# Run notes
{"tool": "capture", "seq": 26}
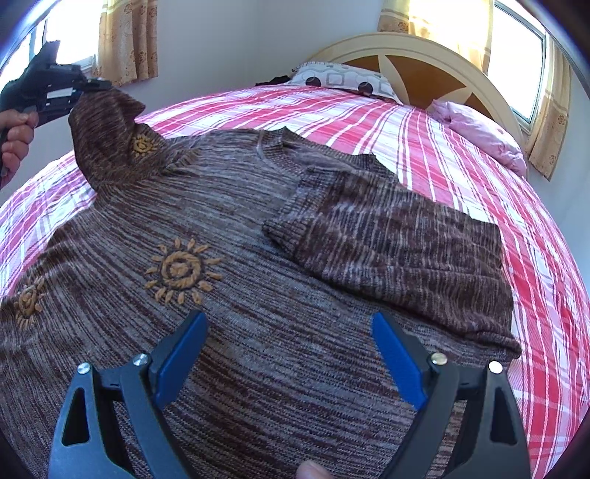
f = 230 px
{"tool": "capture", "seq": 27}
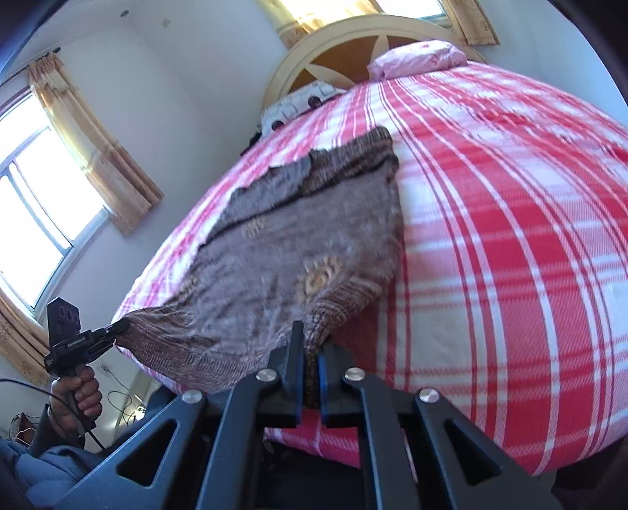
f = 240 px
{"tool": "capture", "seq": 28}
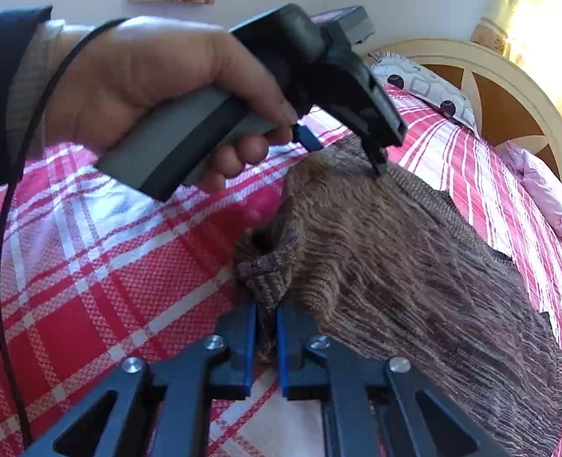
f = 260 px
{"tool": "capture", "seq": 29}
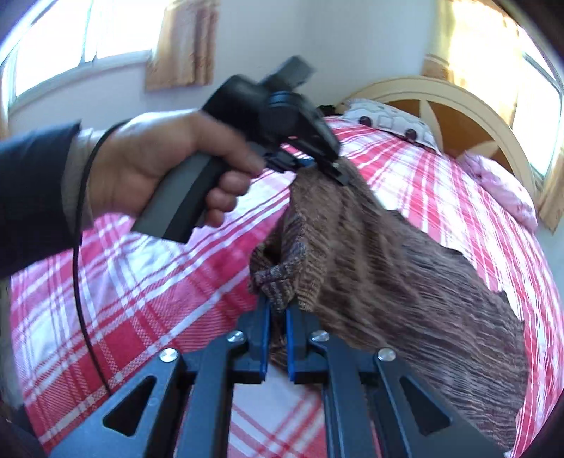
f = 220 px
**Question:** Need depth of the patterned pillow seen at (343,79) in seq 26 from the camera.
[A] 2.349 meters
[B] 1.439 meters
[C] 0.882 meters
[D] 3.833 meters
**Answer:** C

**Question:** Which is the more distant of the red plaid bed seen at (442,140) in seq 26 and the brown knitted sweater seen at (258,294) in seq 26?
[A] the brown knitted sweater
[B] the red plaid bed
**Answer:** B

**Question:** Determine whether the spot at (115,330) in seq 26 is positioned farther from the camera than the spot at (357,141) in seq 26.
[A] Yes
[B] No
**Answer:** B

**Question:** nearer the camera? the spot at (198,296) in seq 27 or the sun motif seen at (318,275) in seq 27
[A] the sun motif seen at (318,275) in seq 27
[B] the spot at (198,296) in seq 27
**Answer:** A

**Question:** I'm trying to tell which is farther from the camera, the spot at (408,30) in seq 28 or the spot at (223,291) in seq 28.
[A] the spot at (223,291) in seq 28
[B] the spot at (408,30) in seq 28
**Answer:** B

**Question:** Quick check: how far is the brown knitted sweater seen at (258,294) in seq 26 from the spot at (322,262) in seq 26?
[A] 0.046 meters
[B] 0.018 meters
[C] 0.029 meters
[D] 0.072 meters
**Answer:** A

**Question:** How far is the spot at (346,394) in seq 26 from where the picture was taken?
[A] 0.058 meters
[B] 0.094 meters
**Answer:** B

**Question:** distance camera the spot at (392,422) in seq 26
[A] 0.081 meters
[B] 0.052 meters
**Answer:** A

